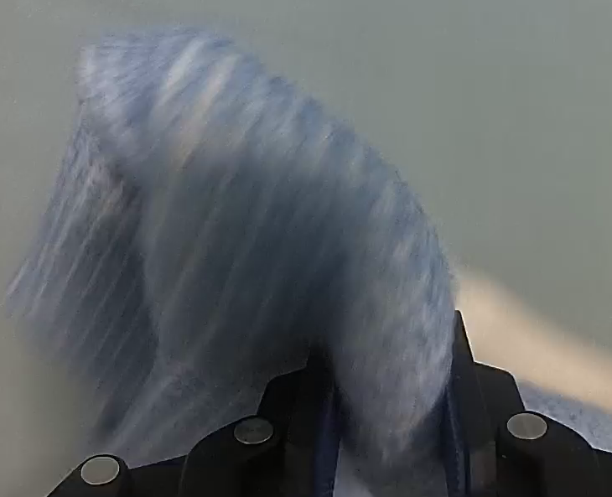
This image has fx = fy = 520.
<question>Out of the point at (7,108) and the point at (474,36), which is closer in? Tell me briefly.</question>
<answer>The point at (7,108), it seems.</answer>
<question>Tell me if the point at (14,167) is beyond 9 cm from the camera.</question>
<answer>yes</answer>
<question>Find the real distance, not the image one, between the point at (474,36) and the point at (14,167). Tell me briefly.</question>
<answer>About 20.8 cm apart.</answer>
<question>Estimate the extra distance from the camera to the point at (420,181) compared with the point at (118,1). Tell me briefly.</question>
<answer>Roughly 4.0 cm.</answer>
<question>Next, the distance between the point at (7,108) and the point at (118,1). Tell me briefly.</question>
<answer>Approximately 6.0 cm.</answer>
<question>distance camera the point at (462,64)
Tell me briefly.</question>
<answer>The camera is 21.6 cm from the point at (462,64).</answer>
